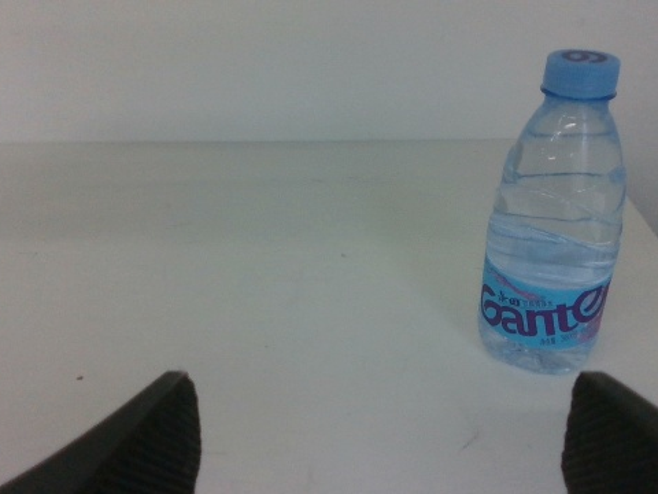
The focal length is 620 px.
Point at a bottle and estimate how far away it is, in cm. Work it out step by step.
Position in the image: (558, 210)
Opposite edges: (529, 369), (587, 51)
Size in the image = √((587 − 529)² + (369 − 51)²) = 323 px
Actual size ≈ 16.6 cm
Depth = focal length × actual size / size in the image = 620 × 16.6 / 323 = 31.9 cm
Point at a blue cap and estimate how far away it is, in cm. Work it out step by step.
Position in the image: (581, 70)
Opposite edges: (546, 70), (617, 78)
Size in the image = √((617 − 546)² + (78 − 70)²) = 71 px
Actual size ≈ 2.9 cm
Depth = focal length × actual size / size in the image = 620 × 2.9 / 71 = 25.3 cm
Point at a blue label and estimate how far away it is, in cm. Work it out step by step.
Position in the image: (546, 317)
Opposite edges: (482, 299), (601, 317)
Size in the image = √((601 − 482)² + (317 − 299)²) = 120 px
Actual size ≈ 6.1 cm
Depth = focal length × actual size / size in the image = 620 × 6.1 / 120 = 31.5 cm
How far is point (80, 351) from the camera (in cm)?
36.1
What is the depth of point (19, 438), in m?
0.308
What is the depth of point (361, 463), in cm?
29.4
